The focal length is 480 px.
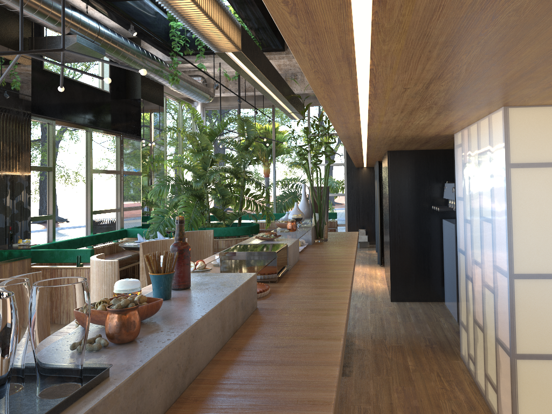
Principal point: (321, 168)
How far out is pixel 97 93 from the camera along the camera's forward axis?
8.07 meters

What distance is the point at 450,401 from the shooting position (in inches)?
136

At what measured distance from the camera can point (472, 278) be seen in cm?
379

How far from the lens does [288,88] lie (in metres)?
4.16

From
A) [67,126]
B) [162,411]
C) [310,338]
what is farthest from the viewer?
[67,126]

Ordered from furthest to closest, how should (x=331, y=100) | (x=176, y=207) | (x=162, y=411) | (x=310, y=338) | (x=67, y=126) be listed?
(x=176, y=207) > (x=67, y=126) > (x=331, y=100) > (x=310, y=338) > (x=162, y=411)

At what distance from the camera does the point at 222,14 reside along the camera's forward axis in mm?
2257

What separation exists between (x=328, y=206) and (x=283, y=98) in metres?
1.11

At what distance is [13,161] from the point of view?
570cm

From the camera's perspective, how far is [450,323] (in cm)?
536

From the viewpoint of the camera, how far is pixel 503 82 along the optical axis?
7.08ft

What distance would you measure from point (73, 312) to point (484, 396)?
11.0 ft

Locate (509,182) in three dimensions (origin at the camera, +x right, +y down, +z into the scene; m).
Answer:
(1.11, 0.08, 2.83)

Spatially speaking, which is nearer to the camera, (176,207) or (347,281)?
(347,281)

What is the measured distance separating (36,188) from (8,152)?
4.09 ft

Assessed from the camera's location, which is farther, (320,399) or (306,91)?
(306,91)

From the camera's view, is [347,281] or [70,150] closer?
[347,281]

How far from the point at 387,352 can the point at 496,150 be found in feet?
7.85

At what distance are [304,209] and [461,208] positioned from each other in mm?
1425

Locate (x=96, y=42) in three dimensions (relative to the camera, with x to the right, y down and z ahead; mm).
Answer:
(-3021, -1689, 6424)

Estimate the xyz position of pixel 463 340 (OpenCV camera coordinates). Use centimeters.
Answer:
(125, 151, 421)

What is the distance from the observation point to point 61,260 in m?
5.93

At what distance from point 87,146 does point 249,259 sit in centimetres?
655
